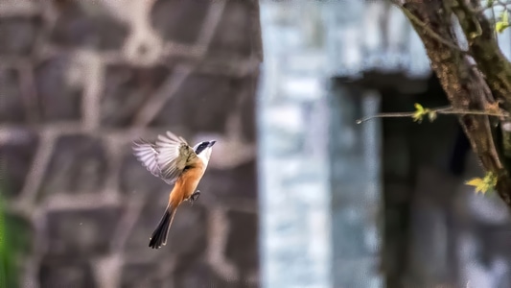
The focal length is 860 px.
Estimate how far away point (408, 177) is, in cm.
206.1
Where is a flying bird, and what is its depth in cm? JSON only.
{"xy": [174, 173], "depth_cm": 184.8}
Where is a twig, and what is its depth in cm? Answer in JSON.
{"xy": [433, 111], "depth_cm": 143.5}
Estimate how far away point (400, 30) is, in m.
1.934
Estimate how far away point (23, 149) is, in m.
1.906
